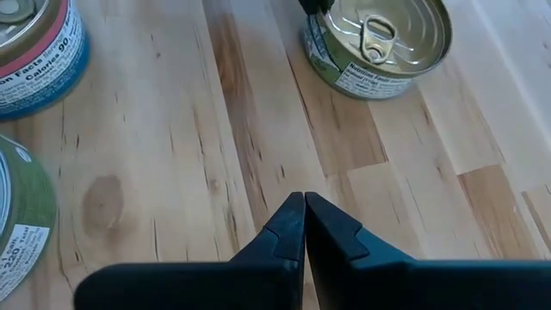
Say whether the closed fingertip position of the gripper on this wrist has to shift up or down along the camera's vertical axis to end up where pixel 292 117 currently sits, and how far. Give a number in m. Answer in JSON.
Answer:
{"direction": "up", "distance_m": 0.040}

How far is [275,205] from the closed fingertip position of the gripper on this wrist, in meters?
0.039

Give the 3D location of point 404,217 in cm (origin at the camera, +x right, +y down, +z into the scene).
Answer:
(7.0, 3.5, 15.9)

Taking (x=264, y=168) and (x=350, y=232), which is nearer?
(x=350, y=232)

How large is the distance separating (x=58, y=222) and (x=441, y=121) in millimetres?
221

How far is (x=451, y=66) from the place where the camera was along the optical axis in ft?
0.671

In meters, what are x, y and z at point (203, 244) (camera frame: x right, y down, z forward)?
(-0.037, 0.042, 0.132)

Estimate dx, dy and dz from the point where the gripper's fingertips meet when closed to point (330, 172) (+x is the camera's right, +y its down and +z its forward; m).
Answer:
(0.017, -0.009, 0.048)

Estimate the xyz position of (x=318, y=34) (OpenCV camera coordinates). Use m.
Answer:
(0.022, -0.071, 0.162)

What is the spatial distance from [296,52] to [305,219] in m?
0.127

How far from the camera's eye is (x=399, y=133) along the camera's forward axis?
0.176 m

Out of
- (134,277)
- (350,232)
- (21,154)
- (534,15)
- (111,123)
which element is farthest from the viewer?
(534,15)

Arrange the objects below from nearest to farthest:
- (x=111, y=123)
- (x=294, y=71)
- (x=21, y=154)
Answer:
(x=21, y=154), (x=111, y=123), (x=294, y=71)

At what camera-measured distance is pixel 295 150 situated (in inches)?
6.17

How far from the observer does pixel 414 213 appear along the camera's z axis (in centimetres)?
16.1

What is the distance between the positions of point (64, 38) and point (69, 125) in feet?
0.131

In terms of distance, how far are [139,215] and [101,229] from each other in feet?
0.053

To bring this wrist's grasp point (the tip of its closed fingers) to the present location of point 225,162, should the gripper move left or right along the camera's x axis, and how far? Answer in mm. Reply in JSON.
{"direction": "left", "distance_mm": 40}

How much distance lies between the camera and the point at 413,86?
0.190 meters

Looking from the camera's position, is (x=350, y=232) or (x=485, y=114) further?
(x=485, y=114)

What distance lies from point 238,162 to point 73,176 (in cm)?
7.7

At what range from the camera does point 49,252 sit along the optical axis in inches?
4.61

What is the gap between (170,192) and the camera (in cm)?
13.5

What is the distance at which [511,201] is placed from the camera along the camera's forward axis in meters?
0.179

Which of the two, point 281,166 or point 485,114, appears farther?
point 485,114

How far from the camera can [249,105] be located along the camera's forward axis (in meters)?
0.159
